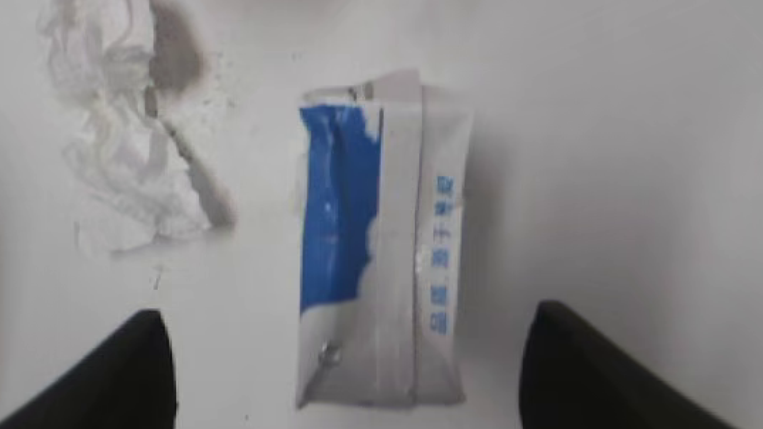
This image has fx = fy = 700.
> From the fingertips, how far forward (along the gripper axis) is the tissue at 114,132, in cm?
11.7 cm
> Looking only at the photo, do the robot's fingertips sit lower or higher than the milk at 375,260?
lower
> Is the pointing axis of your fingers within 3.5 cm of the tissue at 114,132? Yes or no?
no
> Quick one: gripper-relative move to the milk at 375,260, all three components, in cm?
right: 0.6 cm; up: 0.6 cm; forward: 2.7 cm
